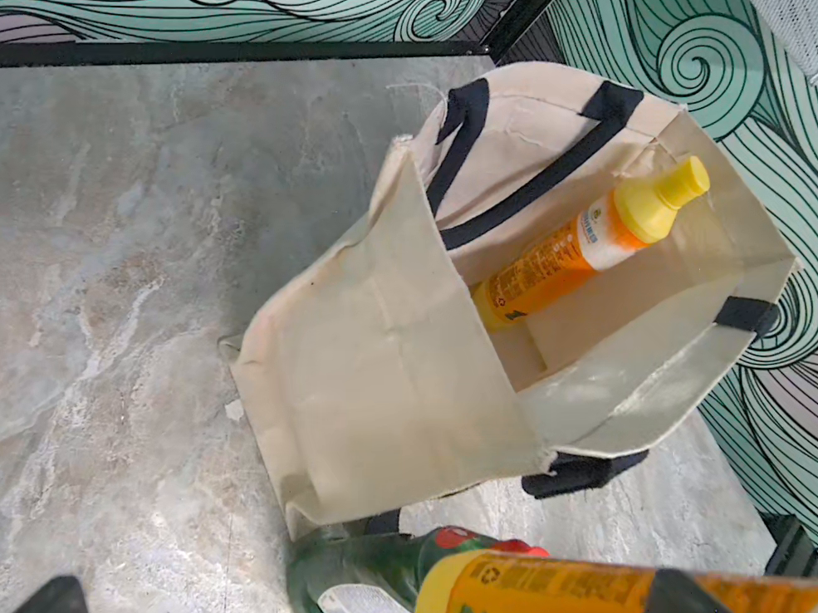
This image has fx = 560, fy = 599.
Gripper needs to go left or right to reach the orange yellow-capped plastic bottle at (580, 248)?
Right!
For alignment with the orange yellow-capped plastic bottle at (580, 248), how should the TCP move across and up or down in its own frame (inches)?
It's 7.4 inches to the right and 4.4 inches down.
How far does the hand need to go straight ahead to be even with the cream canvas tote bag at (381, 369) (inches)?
Close to 6.7 inches.
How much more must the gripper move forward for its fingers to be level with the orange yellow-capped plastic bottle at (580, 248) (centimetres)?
Approximately 37.8 centimetres.
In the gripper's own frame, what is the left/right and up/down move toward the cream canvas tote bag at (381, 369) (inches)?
The sideways and vertical offset from the gripper's axis to the cream canvas tote bag at (381, 369) is 0.3 inches to the right and 3.2 inches down.
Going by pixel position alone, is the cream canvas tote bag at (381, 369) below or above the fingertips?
The cream canvas tote bag at (381, 369) appears above the fingertips in the image.
